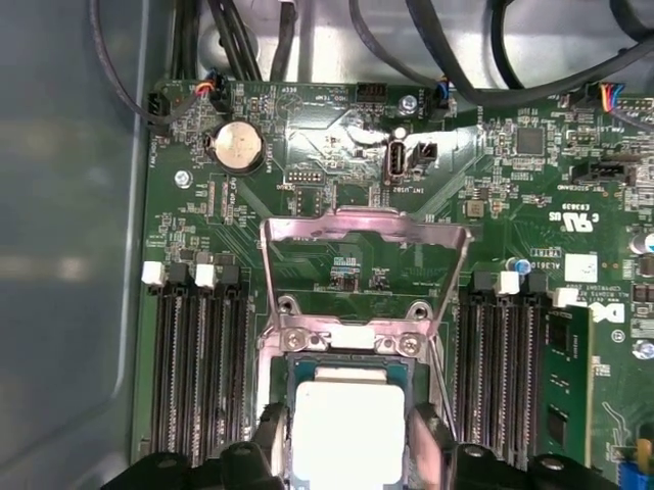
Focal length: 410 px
Check: the green motherboard at (x=489, y=185) nearer than 8cm to camera?
A) No B) Yes
A

how far is the surface at (x=85, y=264) from the cpu at (x=347, y=429) in real life
A) 19.3cm B) 6.7cm C) 11.3cm
C

Say the depth of the cpu at (x=347, y=429).
A) 15.6cm B) 8.0cm
A

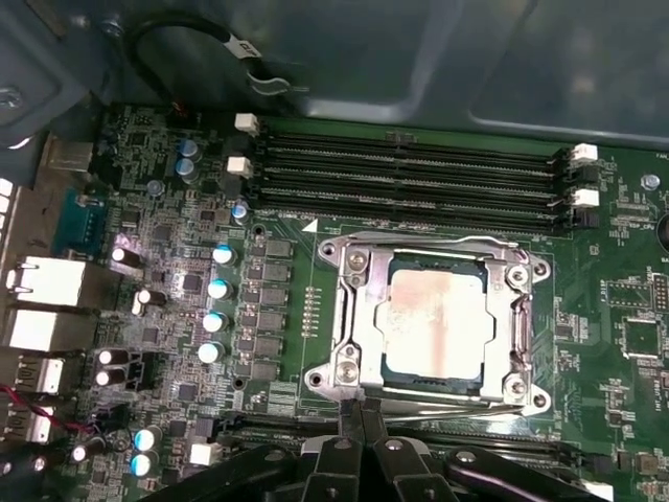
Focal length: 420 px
Check: the green motherboard at (x=156, y=208) nearer than 8cm to camera?
A) No B) Yes
A

how far is the surface at (x=648, y=36) from the surface at (x=231, y=451) in real life
A) 9.6cm B) 14.2cm C) 20.9cm D) 30.9cm
C

Say the depth of the cpu at (x=434, y=318).
A) 9.6cm B) 31.8cm C) 5.3cm D) 17.5cm
D

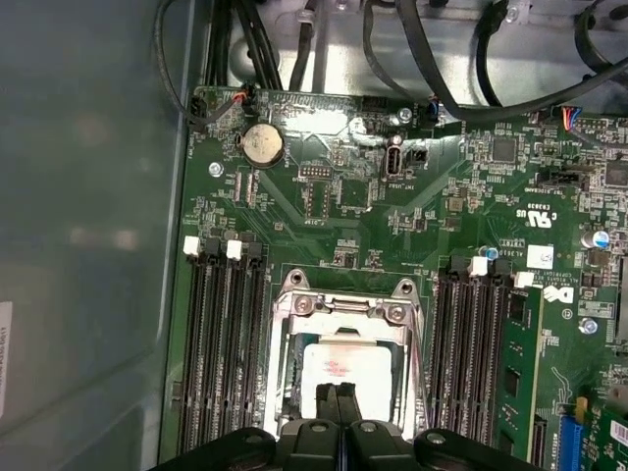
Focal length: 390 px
Check: the surface at (x=502, y=336) nearer than 8cm to camera?
A) Yes B) No
B

how far is the surface at (x=216, y=344) from the open socket at (x=294, y=306) in real life
A) 4.5cm B) 2.9cm
A

Say the depth of the open socket at (x=294, y=306).
A) 9.0cm B) 1.9cm C) 4.1cm D) 19.6cm
D

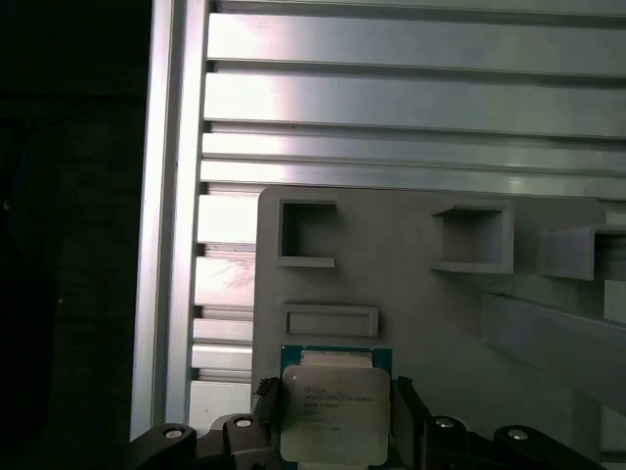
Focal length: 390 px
Check: the small silvery square cpu at (x=335, y=419) nearer than 30cm to camera?
A) Yes B) No
A

how far is the small silvery square cpu at (x=335, y=419) from the surface at (x=68, y=108) in real life
A) 57.1cm B) 117.1cm C) 240.1cm
B

Say the depth of the grey slotted plastic block at (x=422, y=313).
A) 24.0cm B) 12.4cm
A

